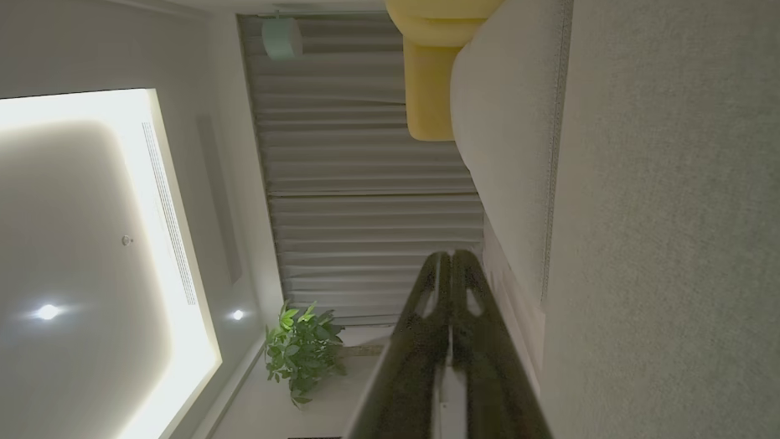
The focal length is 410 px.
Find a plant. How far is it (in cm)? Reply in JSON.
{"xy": [302, 347], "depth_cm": 340.8}
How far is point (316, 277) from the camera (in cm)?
418.1
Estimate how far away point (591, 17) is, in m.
0.31
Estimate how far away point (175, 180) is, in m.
2.99
